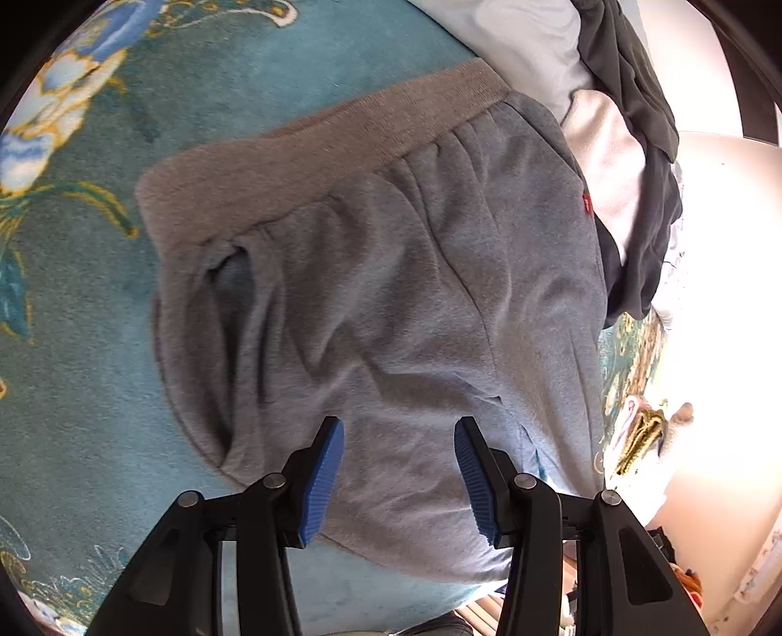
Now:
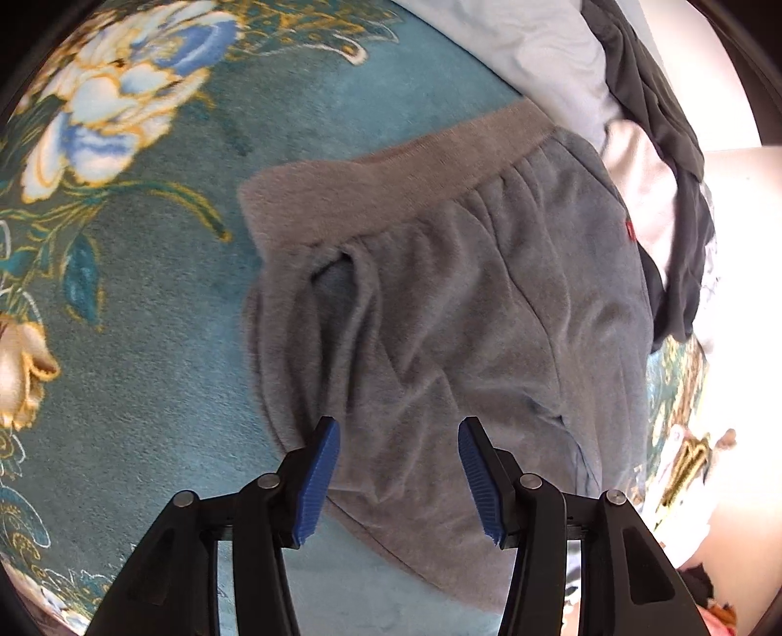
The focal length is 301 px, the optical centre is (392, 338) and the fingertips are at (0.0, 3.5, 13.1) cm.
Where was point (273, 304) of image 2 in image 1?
[167, 314]
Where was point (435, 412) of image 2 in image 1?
[357, 399]
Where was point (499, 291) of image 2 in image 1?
[423, 273]
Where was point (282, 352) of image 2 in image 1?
[182, 361]
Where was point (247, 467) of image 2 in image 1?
[179, 464]
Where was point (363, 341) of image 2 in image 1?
[267, 339]
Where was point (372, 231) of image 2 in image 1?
[275, 215]
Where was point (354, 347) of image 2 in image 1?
[259, 345]
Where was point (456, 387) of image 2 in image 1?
[378, 373]
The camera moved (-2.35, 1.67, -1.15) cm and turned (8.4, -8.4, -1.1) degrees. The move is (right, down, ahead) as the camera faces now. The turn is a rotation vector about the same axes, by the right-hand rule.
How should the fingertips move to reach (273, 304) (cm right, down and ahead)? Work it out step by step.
Same point in image 1: (167, 314)
Lens distortion: too large to triangulate
Estimated depth ~ 13.6 cm
Right of the camera ~ -5.7 cm
Down from the camera ~ -1.6 cm
From the fingertips = (right, down, depth) - fingertips = (-5.7, -1.6, 13.6) - (0.0, 3.5, 13.1) = (-5.7, -5.1, 0.5) cm
Would the fingertips close on that exact spot? no
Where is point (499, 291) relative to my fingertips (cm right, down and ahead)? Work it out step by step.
Same point in image 1: (423, 273)
Lens distortion: too large to triangulate
Estimated depth ~ 18.4 cm
Right of the camera ~ 6.9 cm
Down from the camera ~ -3.0 cm
From the fingertips = (right, down, depth) - fingertips = (6.9, -3.0, 18.4) - (0.0, 3.5, 13.1) = (6.9, -6.5, 5.3) cm
Would the fingertips close on that exact spot? no
